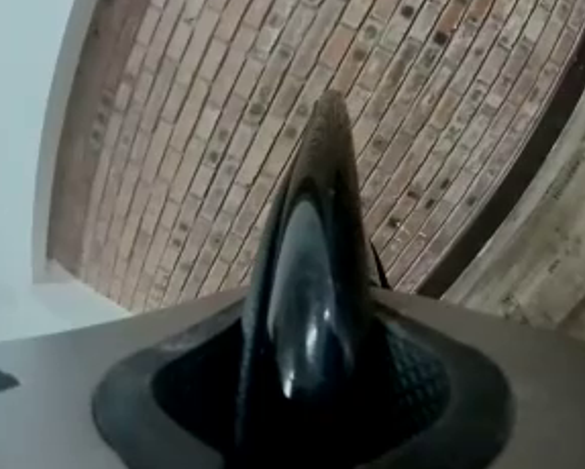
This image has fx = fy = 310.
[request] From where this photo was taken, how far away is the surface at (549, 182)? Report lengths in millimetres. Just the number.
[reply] 711
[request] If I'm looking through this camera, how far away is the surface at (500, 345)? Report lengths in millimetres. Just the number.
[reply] 74
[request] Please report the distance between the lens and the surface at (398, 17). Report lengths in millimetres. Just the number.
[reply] 603
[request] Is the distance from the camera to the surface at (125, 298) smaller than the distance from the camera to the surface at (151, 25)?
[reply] no
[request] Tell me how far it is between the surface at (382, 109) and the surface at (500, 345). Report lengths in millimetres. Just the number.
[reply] 773
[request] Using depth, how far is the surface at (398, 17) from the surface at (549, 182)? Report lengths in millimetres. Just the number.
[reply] 630
